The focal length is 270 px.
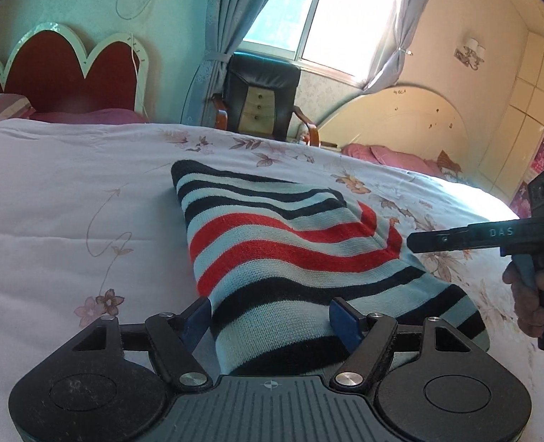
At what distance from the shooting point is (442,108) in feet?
6.023

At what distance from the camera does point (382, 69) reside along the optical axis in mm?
1545

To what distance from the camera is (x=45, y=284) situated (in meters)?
0.160

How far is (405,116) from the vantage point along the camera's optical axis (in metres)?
1.828

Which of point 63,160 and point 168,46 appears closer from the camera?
point 63,160

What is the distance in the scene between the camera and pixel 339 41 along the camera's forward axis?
147.9 cm

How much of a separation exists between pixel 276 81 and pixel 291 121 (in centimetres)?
29.5

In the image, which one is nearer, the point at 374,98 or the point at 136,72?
the point at 136,72

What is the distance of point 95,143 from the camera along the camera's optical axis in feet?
1.178

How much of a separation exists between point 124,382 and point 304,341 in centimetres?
10.3

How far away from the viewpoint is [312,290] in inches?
6.82

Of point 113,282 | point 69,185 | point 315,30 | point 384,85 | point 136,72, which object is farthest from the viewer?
point 384,85

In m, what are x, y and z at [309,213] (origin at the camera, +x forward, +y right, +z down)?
(0.274, 0.038, -0.008)

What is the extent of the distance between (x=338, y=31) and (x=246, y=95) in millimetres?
805

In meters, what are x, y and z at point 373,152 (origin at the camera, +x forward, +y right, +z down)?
(1.857, 0.757, -0.523)

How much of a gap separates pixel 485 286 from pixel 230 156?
50.7 cm

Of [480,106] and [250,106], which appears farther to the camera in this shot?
[480,106]

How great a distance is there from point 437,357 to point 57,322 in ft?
0.755

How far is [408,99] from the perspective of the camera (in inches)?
68.54

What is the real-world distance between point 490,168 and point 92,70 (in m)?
3.730

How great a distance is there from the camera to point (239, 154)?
0.448 m

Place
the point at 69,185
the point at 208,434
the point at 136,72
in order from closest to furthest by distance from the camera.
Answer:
1. the point at 208,434
2. the point at 69,185
3. the point at 136,72

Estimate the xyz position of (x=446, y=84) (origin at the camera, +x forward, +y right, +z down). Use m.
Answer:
(1.700, 1.472, -1.190)
